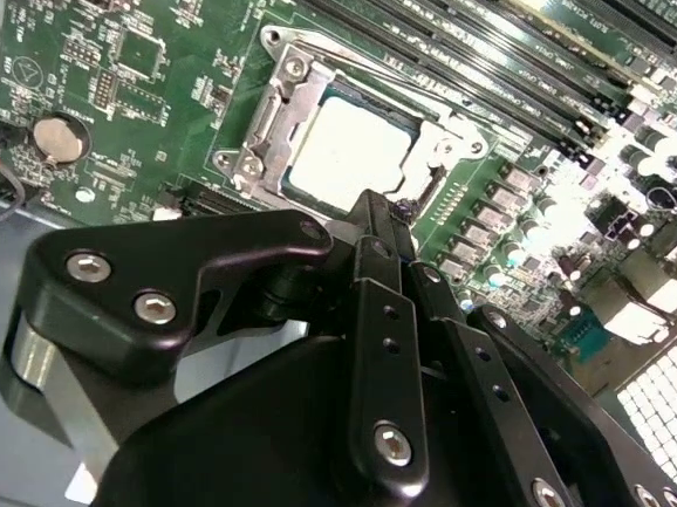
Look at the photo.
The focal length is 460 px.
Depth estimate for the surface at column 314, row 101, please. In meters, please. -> 0.181 meters
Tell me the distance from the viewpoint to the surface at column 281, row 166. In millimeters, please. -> 196 millimeters
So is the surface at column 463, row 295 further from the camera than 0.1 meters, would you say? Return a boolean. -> true
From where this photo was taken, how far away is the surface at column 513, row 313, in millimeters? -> 242 millimeters
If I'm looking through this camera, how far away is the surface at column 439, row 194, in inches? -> 8.2 inches
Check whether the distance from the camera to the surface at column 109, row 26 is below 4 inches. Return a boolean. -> false
